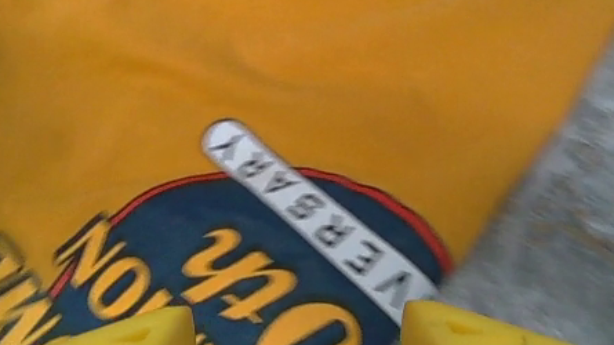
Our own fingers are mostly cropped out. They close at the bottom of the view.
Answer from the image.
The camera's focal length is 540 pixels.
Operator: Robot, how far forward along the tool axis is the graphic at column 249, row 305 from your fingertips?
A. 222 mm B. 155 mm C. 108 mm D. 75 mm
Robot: D
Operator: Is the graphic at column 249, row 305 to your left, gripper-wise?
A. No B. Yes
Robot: B
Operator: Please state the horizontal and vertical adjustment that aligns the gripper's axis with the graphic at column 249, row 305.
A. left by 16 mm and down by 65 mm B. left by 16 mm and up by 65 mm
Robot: A
